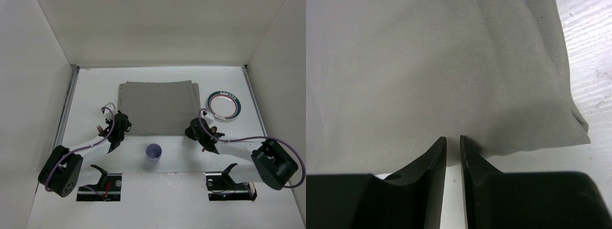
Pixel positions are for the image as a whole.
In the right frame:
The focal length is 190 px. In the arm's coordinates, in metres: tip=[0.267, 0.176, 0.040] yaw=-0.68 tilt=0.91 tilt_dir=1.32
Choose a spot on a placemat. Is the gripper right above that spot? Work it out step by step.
Placemat: pixel (449, 72)
Spot straight below the gripper: (459, 138)
Offset right in the picture ≈ -0.006 m
Offset up in the picture ≈ 0.055 m
Picture right, in the arm's axes = (cos(yaw), sin(yaw)) = (cos(-0.68), sin(-0.68)) = (0.778, -0.629)
Picture up, in the arm's axes = (-sin(yaw), cos(yaw)) = (0.629, 0.778)
Move = offset right × picture right + offset up × picture up = -0.006 × (0.778, -0.629) + 0.055 × (0.629, 0.778) = (0.030, 0.047) m
Target = tip + move = (0.267, 0.176) + (0.030, 0.047) = (0.297, 0.223) m
Length of the move = √(0.030² + 0.047²) = 0.056 m
Lined up (within 0.02 m)? 0.056 ≥ 0.02, so no
